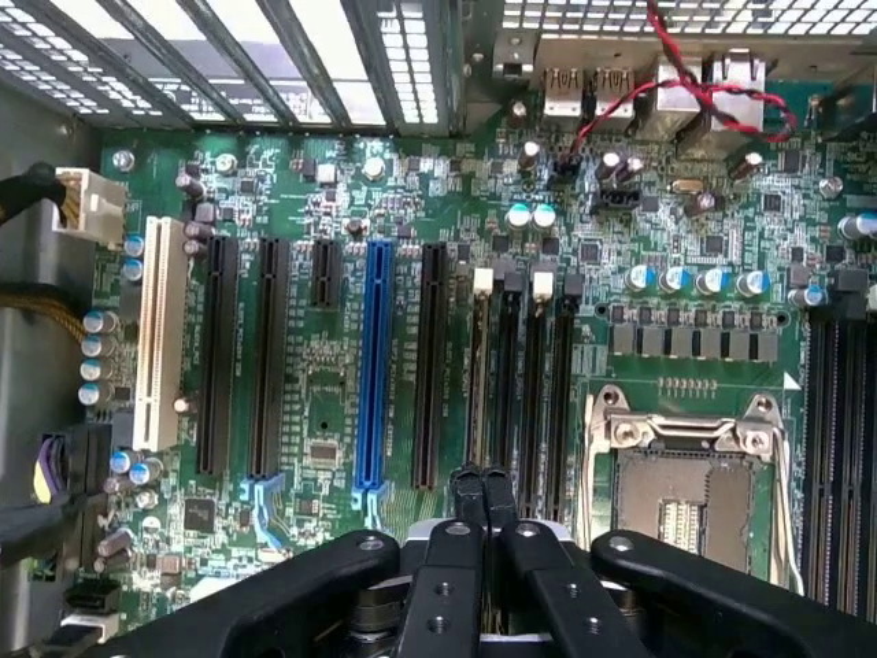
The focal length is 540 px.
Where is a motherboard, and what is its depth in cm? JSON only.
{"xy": [336, 321], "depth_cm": 20.7}
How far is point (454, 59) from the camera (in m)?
0.153
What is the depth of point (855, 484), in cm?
19.3
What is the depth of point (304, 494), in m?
0.206
